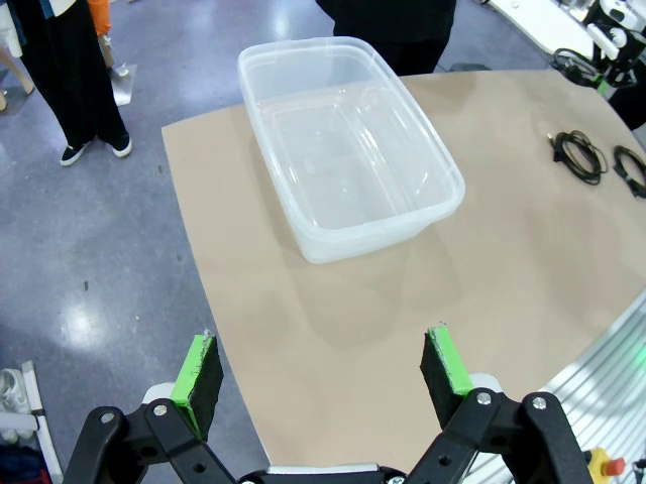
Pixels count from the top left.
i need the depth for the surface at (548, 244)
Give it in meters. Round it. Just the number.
0.53
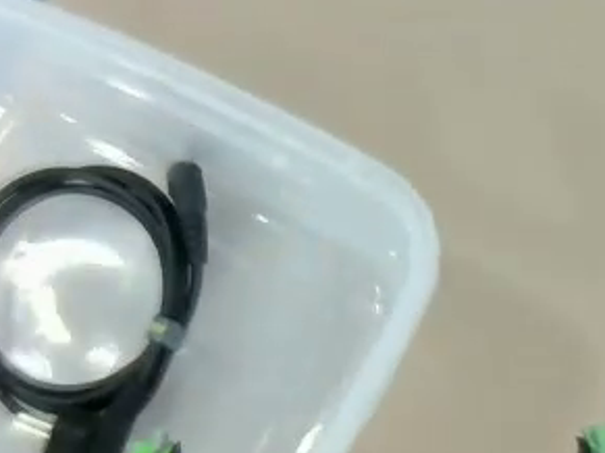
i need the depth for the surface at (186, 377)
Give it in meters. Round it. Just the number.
0.39
